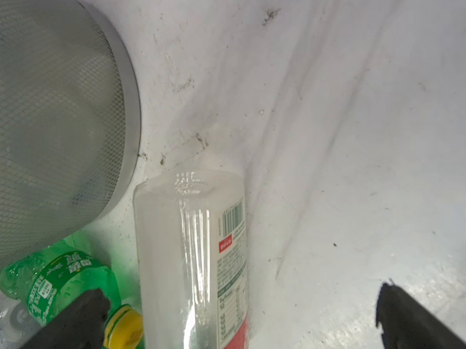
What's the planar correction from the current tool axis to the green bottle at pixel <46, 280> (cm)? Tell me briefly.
Go 16.7 cm left and 12.6 cm down.

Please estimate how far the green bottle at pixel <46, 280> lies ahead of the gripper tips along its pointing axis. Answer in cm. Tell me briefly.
10.9 cm forward.

